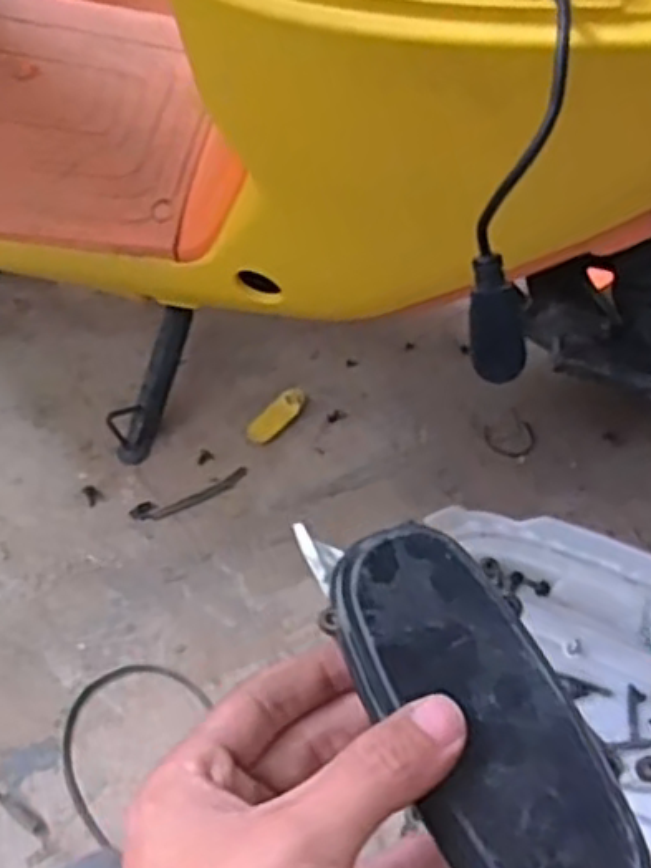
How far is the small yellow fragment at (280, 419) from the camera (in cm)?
100.2
